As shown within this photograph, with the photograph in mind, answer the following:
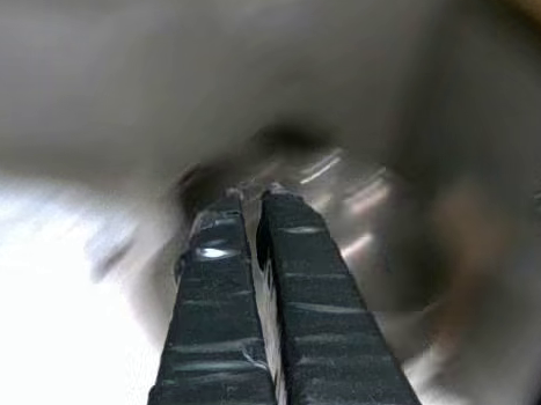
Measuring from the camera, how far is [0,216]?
0.670m

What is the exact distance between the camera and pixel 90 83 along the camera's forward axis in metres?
0.745

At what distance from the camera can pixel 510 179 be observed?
0.634 meters

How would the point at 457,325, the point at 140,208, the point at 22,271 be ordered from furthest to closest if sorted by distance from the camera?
the point at 140,208 > the point at 457,325 > the point at 22,271

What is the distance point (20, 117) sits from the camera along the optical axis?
75.0cm

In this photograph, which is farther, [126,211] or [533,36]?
[126,211]

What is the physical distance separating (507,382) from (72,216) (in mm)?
413

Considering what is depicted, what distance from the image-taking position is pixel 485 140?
0.673 meters

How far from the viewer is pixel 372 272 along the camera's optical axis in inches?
27.93

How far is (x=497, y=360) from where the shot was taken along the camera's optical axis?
62.8 centimetres

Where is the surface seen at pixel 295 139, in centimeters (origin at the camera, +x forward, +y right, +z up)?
(77.4, 2.3, 6.3)

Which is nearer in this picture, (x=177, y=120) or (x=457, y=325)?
(x=457, y=325)

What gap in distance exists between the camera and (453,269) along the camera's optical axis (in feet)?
2.209

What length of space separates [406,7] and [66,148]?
1.234 ft

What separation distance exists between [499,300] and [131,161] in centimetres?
39.9

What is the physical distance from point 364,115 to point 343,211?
13.8 centimetres

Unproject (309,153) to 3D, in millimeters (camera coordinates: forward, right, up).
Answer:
(766, 36, 48)

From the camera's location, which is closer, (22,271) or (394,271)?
(22,271)

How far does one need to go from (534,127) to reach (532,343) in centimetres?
16.9

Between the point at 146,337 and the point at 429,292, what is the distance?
251mm

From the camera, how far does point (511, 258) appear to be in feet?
2.044

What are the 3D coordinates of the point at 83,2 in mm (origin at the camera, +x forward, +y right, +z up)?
(704, -180, 189)

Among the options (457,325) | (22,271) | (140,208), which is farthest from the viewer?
(140,208)
